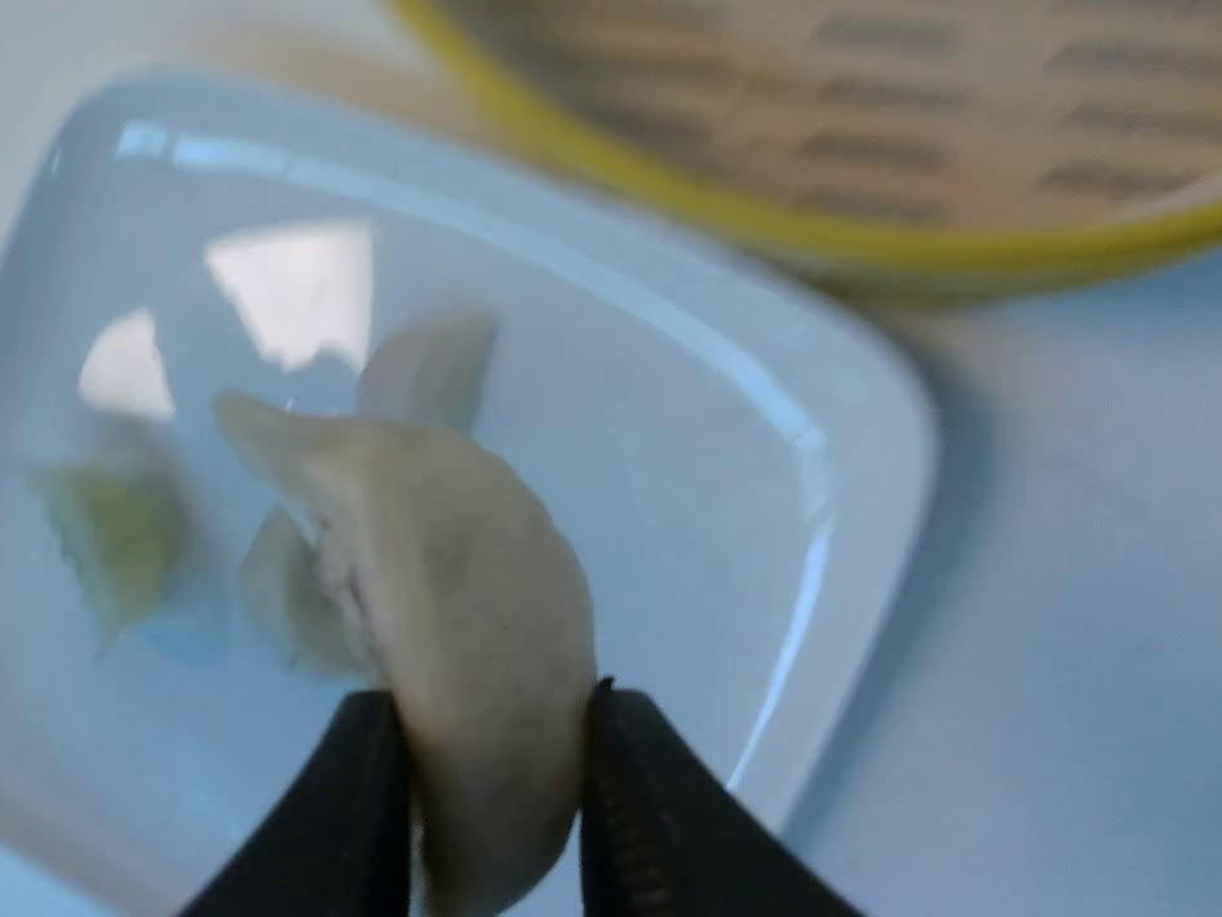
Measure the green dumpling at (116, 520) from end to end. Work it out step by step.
Real size ≈ 4.0 cm
Edges: (94, 466), (155, 610)
Size in the image = √((155 − 94)² + (610 − 466)²) = 156 px
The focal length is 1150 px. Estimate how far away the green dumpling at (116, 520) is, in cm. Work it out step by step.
Depth = focal length × real size / size in the image = 1150 × 4.0 / 156 = 29.5 cm
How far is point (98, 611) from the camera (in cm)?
29.1
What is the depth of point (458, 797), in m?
0.103
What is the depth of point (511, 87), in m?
0.258
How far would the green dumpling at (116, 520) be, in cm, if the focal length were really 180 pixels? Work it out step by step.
Depth = focal length × real size / size in the image = 180 × 4.0 / 156 = 4.6 cm
